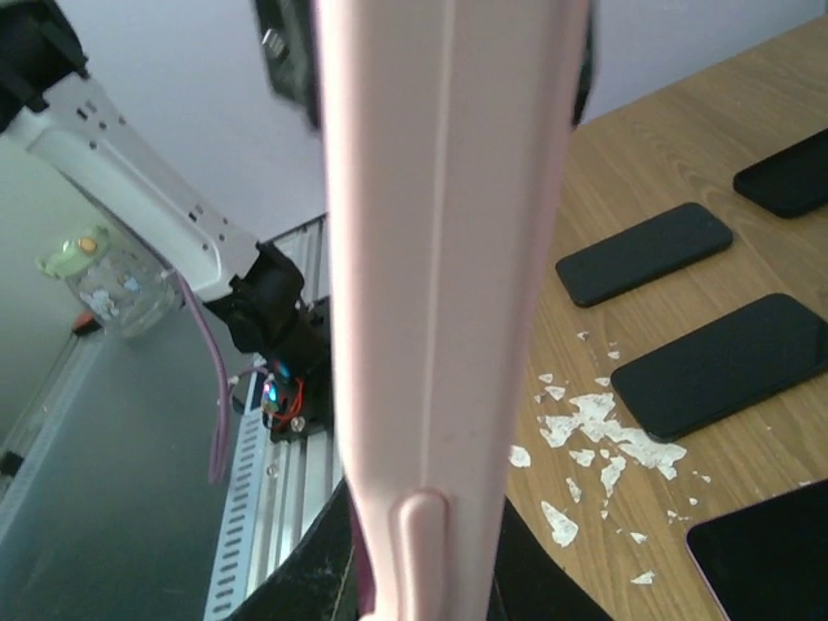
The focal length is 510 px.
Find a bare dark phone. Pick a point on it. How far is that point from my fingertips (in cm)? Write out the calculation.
Where the fingertips would meet: pixel (418, 486), depth ≈ 9.6 cm
Bare dark phone: pixel (686, 233), depth ≈ 46.3 cm
Forward = object depth - fingertip depth = 46.3 - 9.6 = 36.7 cm
Right of the fingertips ≈ 24.8 cm
Down from the fingertips ≈ -10.6 cm
Straight-line distance = √(forward² + right² + down²) = √(36.7² + 24.8² + (-10.6)²) = 45.5 cm
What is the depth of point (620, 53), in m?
0.673
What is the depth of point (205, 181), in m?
0.754
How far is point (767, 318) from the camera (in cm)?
37.6
